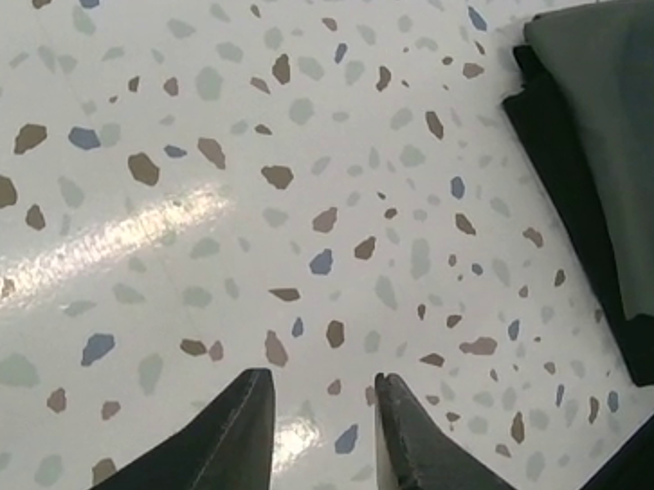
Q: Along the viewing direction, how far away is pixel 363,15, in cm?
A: 47.0 cm or so.
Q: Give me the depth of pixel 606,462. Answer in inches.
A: I'd say 19.0 in.
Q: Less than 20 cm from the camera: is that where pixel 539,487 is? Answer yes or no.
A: no
